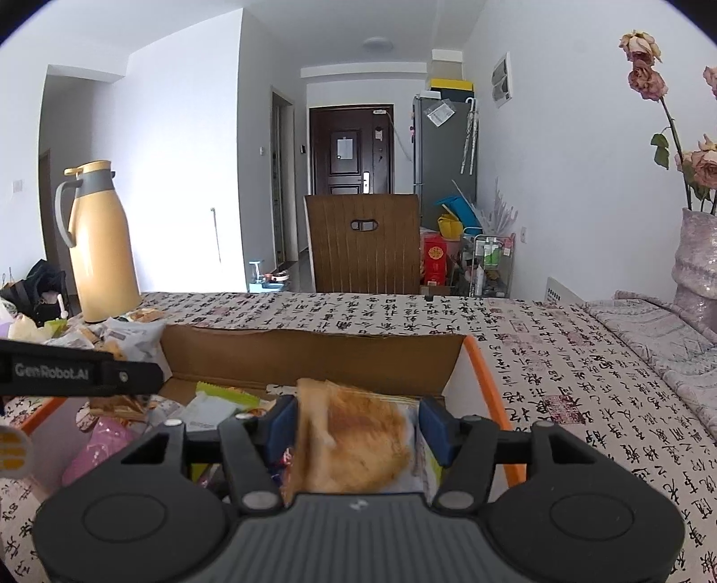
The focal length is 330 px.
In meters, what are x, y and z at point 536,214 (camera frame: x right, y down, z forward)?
(0.908, -0.564, 1.478)

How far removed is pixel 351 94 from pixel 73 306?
14.687 feet

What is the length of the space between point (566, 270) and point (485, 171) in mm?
1539

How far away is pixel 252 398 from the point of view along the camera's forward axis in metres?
0.25

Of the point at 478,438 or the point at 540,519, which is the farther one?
the point at 478,438

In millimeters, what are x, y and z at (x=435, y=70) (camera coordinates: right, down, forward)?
(831, -2780, 2808)

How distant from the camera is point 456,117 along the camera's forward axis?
8.050 ft

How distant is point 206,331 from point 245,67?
301.2 centimetres

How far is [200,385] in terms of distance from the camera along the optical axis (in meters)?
0.25

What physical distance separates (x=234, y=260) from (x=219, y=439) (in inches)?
113.15

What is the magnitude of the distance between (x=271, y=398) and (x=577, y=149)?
4.559ft

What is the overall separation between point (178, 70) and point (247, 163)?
3.993 feet

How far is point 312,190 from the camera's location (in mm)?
4499

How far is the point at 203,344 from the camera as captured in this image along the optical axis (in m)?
0.32

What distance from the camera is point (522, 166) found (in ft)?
5.28

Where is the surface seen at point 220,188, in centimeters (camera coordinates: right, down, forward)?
(-116.4, -113.6, 244.9)

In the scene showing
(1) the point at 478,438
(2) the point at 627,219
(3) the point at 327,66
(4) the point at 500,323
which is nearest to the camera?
(1) the point at 478,438

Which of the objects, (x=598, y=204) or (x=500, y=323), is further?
(x=598, y=204)

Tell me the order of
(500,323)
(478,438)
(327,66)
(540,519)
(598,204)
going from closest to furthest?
1. (540,519)
2. (478,438)
3. (500,323)
4. (598,204)
5. (327,66)

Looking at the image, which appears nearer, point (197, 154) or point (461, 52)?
point (197, 154)

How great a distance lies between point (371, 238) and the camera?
1.11 meters

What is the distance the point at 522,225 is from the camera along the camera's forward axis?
5.515ft

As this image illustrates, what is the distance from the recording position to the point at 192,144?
2294 mm
